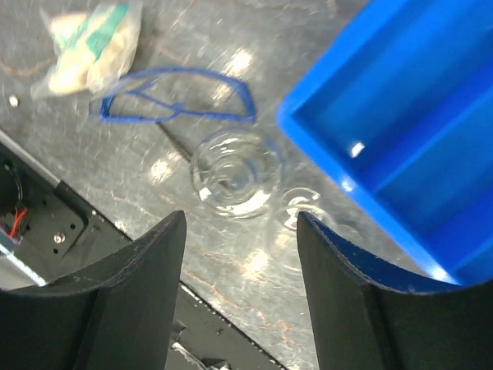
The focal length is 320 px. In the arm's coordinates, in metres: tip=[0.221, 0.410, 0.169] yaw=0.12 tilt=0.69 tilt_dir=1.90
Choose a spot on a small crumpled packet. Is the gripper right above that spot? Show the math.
Small crumpled packet: pixel (86, 44)
Where the gripper would land: (270, 163)
Gap right in the picture ≈ -0.146 m
Gap up in the picture ≈ 0.102 m
Picture right, in the arm's axes = (cos(yaw), sin(yaw)) = (cos(0.12), sin(0.12)) = (0.993, 0.120)
Picture up, in the arm's axes = (-sin(yaw), cos(yaw)) = (-0.120, 0.993)
Move = gap right × picture right + gap up × picture up = -0.146 × (0.993, 0.120) + 0.102 × (-0.120, 0.993) = (-0.157, 0.084) m
Goal = tip + move = (0.221, 0.410) + (-0.157, 0.084) = (0.064, 0.494) m
Distance to move = √((-0.157)² + 0.084²) = 0.178 m
Lined up (within 0.02 m)? 0.178 ≥ 0.02, so no
